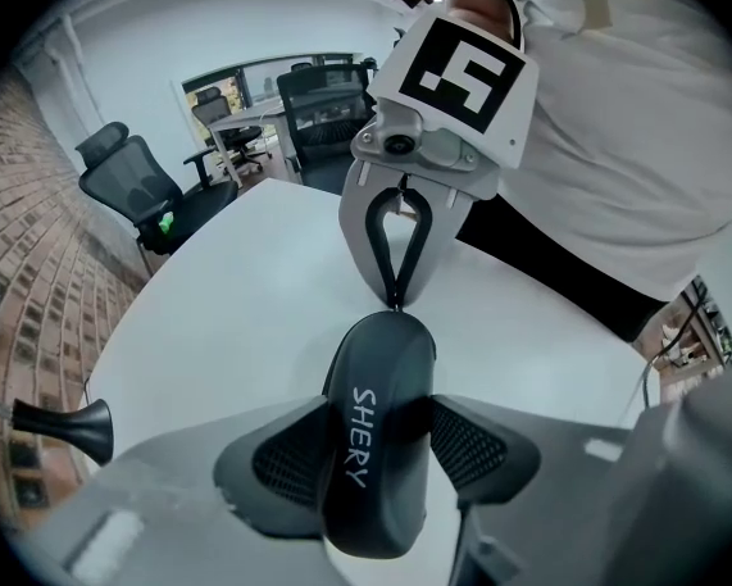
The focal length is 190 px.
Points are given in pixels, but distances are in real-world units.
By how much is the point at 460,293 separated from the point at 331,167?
655 mm

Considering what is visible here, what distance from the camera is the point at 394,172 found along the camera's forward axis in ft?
0.387

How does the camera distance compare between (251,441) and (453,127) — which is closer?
(251,441)

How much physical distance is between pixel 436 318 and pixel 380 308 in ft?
0.177

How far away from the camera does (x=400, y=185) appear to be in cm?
12.6

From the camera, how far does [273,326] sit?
17.8 cm

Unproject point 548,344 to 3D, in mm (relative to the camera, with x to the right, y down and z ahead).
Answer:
(186, 52, 149)

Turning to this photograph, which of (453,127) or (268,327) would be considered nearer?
(453,127)

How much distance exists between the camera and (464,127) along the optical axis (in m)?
0.085

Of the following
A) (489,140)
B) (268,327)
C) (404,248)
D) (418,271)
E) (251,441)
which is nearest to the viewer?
(251,441)

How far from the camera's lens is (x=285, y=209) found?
27.5cm

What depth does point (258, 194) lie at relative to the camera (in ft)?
1.017

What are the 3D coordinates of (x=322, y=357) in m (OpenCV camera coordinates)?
(-0.038, 0.056, 0.161)

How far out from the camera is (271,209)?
10.98 inches

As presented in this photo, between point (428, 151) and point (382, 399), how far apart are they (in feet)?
0.497

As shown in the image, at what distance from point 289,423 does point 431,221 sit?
14.7 cm

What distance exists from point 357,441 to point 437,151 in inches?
6.99

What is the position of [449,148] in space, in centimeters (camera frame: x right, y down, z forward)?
(5.1, -9.2, 9.9)

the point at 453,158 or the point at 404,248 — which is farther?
the point at 404,248

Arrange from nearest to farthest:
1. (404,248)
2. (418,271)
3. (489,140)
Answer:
(489,140) < (418,271) < (404,248)

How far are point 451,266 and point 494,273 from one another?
0.051 metres

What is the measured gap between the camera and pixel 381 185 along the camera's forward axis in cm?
12.2

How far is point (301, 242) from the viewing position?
0.234m
